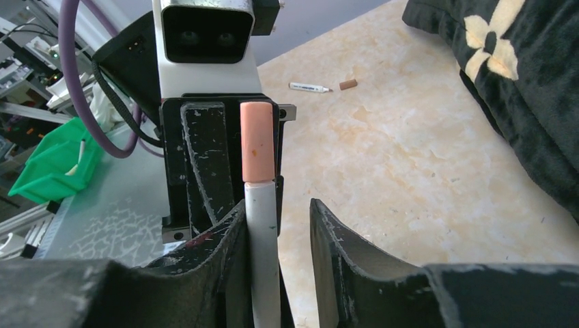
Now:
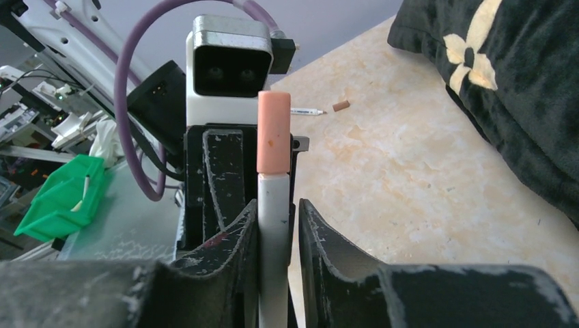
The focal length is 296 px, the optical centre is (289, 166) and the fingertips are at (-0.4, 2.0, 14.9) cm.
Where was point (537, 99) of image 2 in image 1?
[562, 94]
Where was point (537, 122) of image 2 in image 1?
[557, 119]
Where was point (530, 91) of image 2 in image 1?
[554, 85]
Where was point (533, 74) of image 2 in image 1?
[561, 66]
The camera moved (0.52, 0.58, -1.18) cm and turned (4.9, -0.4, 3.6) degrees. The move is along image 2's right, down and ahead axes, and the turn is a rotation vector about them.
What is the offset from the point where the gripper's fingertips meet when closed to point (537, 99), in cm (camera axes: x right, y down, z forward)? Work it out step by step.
Same point in image 1: (562, 94)
Lens distortion: small
With the camera's turn undone = (562, 94) rotated by (-4.9, 0.4, -3.6) degrees = (556, 103)
Parallax in x = 556 − 537 = 19 px
Pixels from centre = 556 − 289 = 267 px
Depth = (focal length × move right − pixels from centre × move ahead) ÷ parallax = (296 × 0.52 − 267 × (-1.18)) ÷ 19 = (153.92 − (-315.06)) ÷ 19 = 468.98 ÷ 19 = 24.7 cm
Right of the camera ≈ 21.0 cm
Down from the camera ≈ -5.6 cm
Offset = (right, down, depth) − fingertips = (21.0, -5.6, 24.7) − (-0.4, 2.0, 14.9) = (21.4, -7.6, 9.8) cm
Between the fingers? no
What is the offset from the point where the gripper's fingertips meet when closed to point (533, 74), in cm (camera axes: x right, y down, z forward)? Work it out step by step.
Same point in image 1: (561, 66)
Lens distortion: small
With the camera's turn undone = (561, 66) rotated by (-4.9, 0.4, -3.6) degrees = (551, 77)
Parallax in x = 551 − 533 = 18 px
Pixels from centre = 551 − 289 = 262 px
Depth = (focal length × move right − pixels from centre × move ahead) ÷ parallax = (296 × 0.52 − 262 × (-1.18)) ÷ 18 = (153.92 − (-309.16)) ÷ 18 = 463.08 ÷ 18 = 25.7 cm
Right of the camera ≈ 21.5 cm
Down from the camera ≈ -8.1 cm
Offset = (right, down, depth) − fingertips = (21.5, -8.1, 25.7) − (-0.4, 2.0, 14.9) = (21.9, -10.1, 10.8) cm
Between the fingers? no
